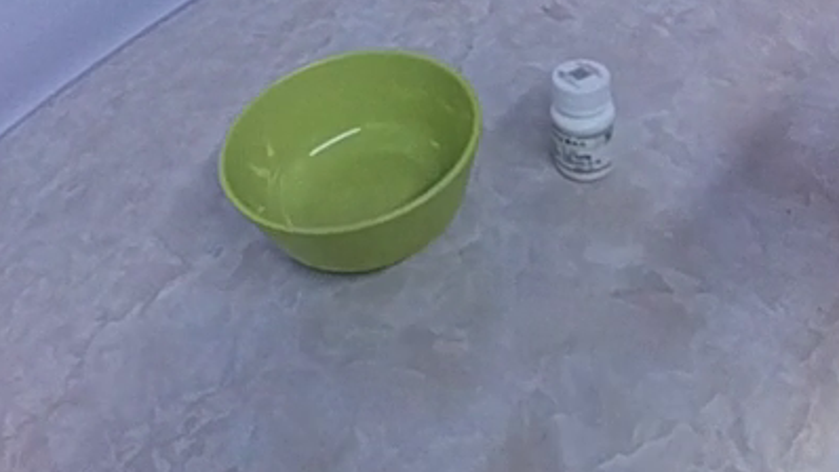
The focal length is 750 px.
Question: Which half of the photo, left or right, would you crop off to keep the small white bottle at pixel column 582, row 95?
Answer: left

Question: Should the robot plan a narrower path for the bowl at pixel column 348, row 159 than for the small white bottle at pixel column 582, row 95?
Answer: no

